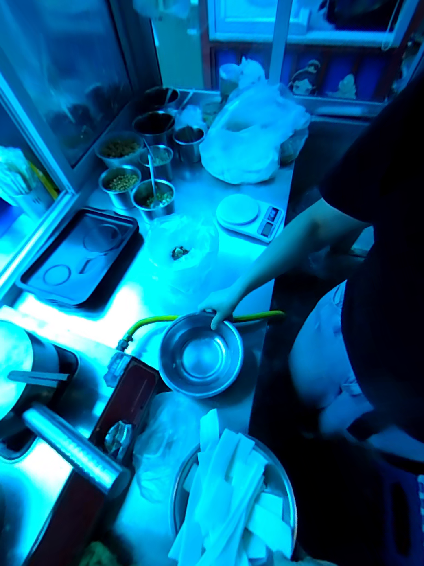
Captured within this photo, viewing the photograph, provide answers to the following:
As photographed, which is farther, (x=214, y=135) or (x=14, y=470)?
(x=214, y=135)

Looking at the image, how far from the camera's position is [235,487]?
423mm

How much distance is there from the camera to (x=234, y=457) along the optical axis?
1.448 feet

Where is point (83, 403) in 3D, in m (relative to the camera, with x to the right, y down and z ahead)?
(-0.246, 0.231, 0.491)

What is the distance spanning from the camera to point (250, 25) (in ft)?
5.823

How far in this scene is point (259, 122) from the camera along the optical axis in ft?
3.036

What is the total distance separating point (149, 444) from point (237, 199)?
2.319 feet

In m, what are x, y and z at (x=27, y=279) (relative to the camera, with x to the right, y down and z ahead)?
(-0.504, -0.011, 0.700)

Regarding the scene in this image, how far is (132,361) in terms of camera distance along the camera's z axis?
498 millimetres

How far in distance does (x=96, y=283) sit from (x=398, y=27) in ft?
6.827

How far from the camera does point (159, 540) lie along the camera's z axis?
46.2cm

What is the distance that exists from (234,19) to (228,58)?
7.80 inches

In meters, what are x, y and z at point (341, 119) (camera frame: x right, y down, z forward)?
(0.533, -0.670, 1.054)

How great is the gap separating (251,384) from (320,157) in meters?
1.005

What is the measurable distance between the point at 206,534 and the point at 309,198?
48.58 inches

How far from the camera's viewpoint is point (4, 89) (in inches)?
23.63

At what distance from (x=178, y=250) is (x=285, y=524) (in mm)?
599

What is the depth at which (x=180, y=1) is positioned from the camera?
88.6 cm

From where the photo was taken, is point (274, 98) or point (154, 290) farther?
point (274, 98)

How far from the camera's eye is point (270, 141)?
77.8 centimetres

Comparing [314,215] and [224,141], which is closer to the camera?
[314,215]

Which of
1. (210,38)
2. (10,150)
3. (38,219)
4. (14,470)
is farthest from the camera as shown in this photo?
(210,38)

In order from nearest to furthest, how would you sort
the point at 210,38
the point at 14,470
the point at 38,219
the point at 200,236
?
1. the point at 14,470
2. the point at 200,236
3. the point at 38,219
4. the point at 210,38
